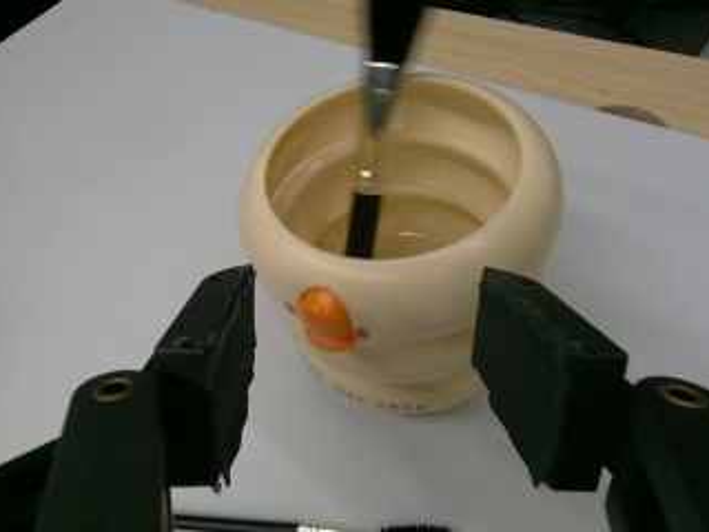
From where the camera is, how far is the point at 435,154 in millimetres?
191

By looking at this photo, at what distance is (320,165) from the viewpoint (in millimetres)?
186

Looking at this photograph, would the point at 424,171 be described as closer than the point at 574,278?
Yes

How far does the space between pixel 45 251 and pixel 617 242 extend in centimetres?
32.3

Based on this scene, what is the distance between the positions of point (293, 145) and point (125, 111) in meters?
0.258

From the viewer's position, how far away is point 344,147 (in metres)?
0.188

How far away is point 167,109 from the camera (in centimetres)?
35.2

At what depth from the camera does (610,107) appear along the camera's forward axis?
31.1 cm

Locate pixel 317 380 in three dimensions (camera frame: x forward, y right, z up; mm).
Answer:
(216, -17, -51)

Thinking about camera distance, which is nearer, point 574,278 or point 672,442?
point 672,442

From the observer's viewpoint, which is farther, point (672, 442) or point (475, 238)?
point (475, 238)

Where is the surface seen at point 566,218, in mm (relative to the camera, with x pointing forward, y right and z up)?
(245, 104, 24)

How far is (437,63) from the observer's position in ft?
1.192

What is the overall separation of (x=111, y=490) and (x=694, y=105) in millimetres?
361

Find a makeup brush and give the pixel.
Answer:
(379, 123)

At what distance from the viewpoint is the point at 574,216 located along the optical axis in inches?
9.64

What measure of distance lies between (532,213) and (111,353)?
0.212 meters

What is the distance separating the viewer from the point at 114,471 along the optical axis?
51mm

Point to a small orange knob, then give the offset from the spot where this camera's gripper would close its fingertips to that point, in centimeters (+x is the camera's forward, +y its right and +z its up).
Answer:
(326, 320), offset (1.8, -0.8, -0.8)
